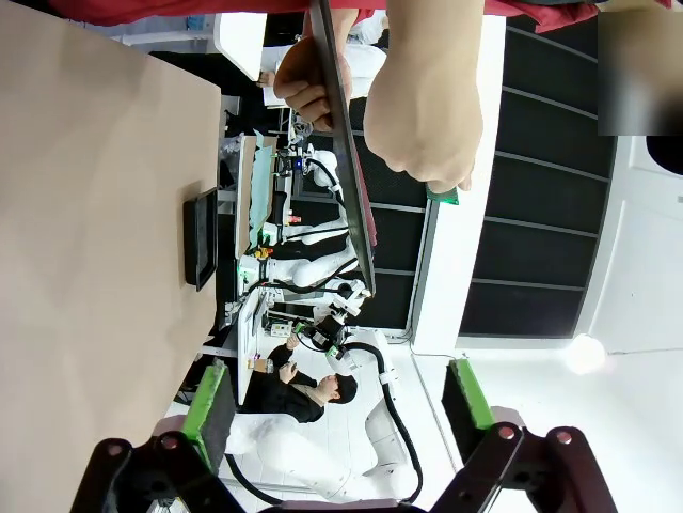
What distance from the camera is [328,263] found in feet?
6.800

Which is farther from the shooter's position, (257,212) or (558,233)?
(558,233)

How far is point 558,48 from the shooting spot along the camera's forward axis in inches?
165.96

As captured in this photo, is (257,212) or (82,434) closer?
(82,434)

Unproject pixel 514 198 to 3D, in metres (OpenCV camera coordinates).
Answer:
(2.415, -0.887, 4.944)

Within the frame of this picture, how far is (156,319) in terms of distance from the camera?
572mm

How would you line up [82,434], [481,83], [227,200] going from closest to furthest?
[82,434] < [227,200] < [481,83]

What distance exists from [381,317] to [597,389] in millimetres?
3419

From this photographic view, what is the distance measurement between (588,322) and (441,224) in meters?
3.207

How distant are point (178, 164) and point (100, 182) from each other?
0.845ft

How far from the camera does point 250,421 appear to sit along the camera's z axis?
0.899 meters

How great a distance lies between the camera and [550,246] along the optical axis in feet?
17.087

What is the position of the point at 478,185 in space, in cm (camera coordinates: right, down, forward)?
(173.6, -96.6, 459.4)

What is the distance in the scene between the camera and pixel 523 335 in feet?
18.630

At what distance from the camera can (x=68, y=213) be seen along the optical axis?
314 mm

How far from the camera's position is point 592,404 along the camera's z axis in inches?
164.23

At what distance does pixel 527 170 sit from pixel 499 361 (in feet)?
9.035

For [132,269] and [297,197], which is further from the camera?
[297,197]

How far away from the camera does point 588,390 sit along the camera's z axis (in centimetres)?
447.5

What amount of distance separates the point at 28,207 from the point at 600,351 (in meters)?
3.412

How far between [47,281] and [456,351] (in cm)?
564.2

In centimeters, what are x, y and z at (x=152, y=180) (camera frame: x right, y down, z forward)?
(-27.6, -12.0, 51.3)

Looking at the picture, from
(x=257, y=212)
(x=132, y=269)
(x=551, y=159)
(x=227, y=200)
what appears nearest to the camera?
(x=132, y=269)
